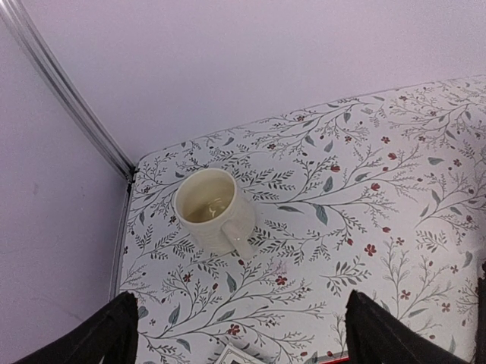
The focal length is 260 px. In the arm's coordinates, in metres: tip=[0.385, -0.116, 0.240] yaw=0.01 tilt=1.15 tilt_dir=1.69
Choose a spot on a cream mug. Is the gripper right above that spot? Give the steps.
Cream mug: at (201, 193)
Going straight down, the gripper lands at: (288, 340)
Gap right in the image ≈ -0.108 m
Gap up in the image ≈ 0.207 m
Image right, in the arm's axes = (cos(yaw), sin(yaw)) = (cos(0.01), sin(0.01)) = (1.000, 0.010)
Image up, in the arm's axes = (-sin(yaw), cos(yaw)) = (-0.010, 1.000)
Move = gap right · image right + gap up · image up = -0.108 · (1.000, 0.010) + 0.207 · (-0.010, 1.000) = (-0.110, 0.206) m
Target = tip + move = (0.385, -0.116) + (-0.110, 0.206) = (0.275, 0.090) m
Length of the move = √((-0.110)² + 0.206²) = 0.234 m
Lined up (within 0.02 m)? 0.234 ≥ 0.02, so no
